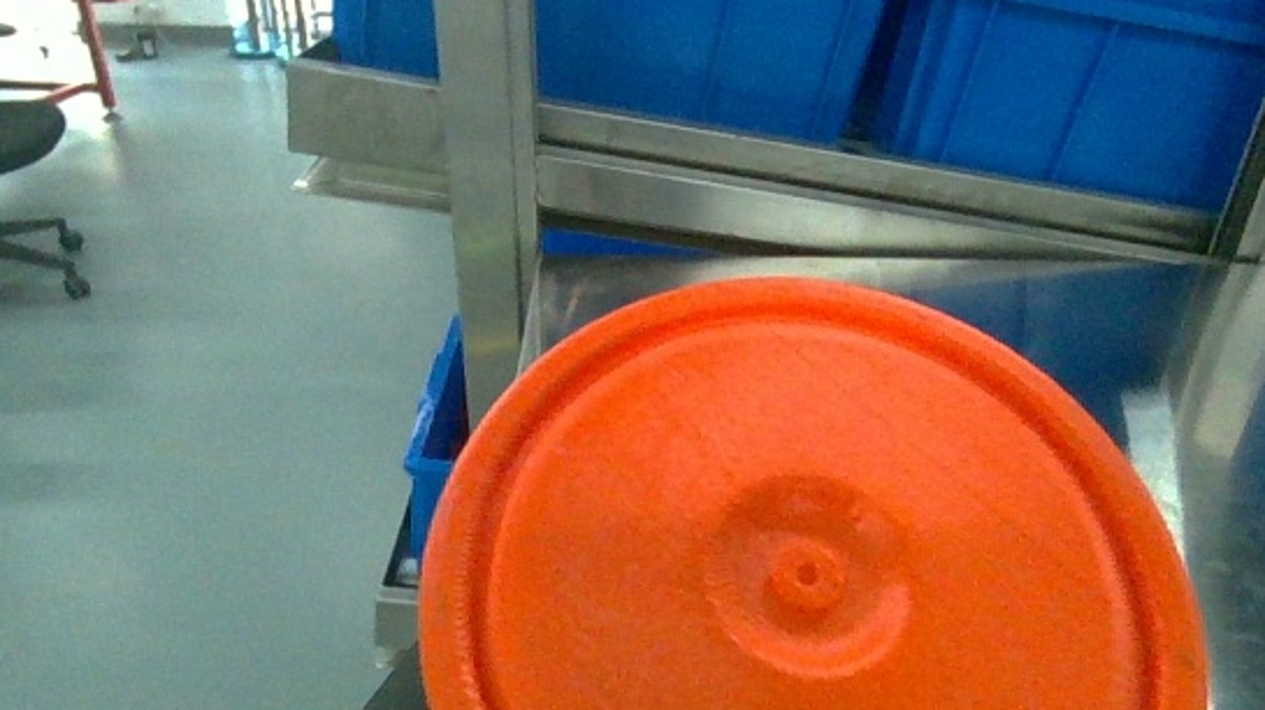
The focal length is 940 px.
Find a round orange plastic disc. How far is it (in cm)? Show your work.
Pixel: (811, 627)
Edge pixels: (421, 605), (1194, 605)
Size in pixels = 1194 − 421 = 773 px
Actual size ≈ 5.4 cm
Depth = focal length × actual size ÷ size in pixels = 940 × 5.4 ÷ 773 = 6.6 cm
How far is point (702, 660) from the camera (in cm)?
6.4
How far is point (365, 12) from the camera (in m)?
0.736
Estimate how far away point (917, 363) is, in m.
0.066
